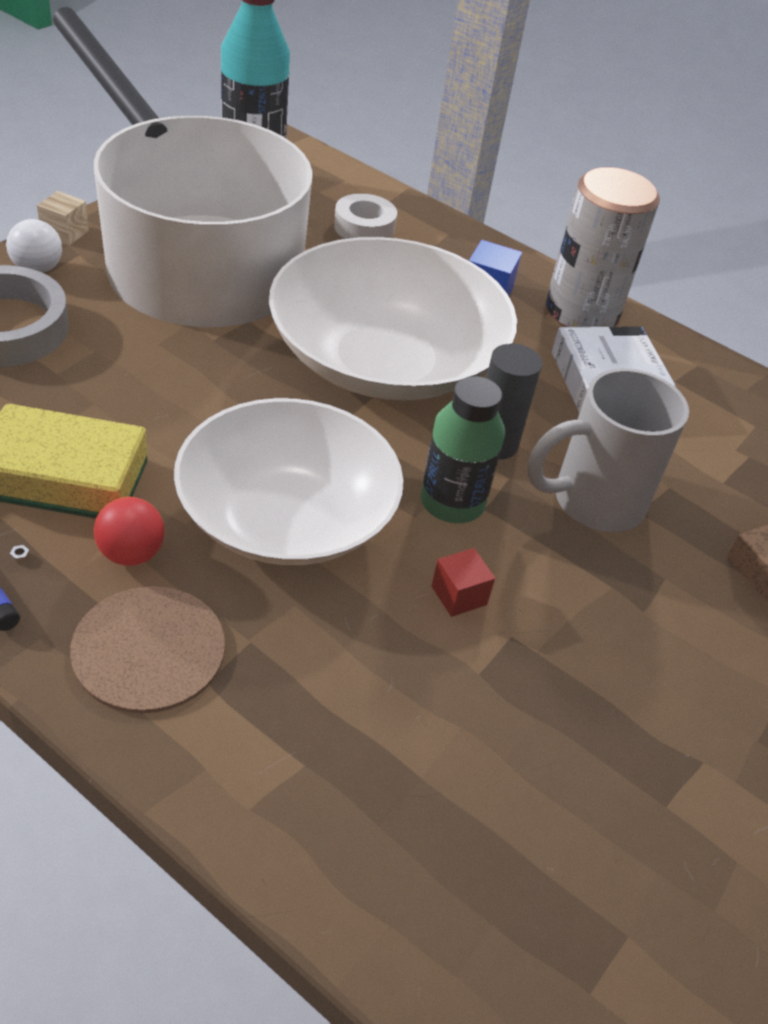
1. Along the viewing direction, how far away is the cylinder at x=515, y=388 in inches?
28.1 inches
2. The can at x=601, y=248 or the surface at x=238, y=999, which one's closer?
the can at x=601, y=248
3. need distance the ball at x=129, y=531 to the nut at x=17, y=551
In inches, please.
3.2 inches
